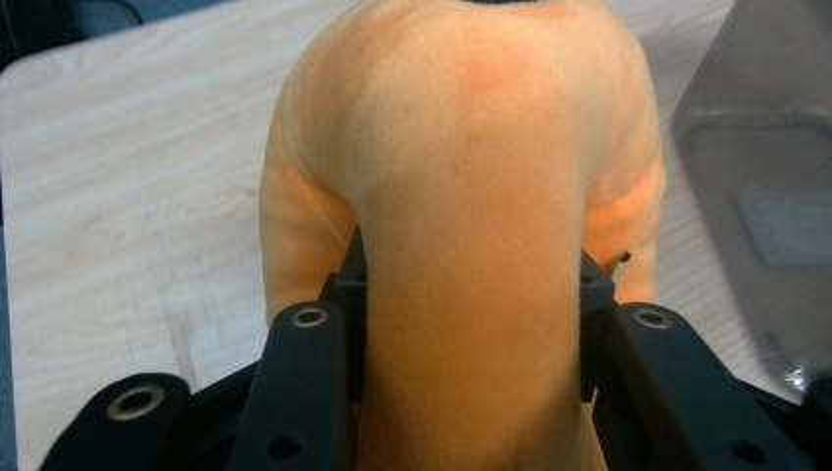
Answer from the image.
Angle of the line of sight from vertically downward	29 degrees
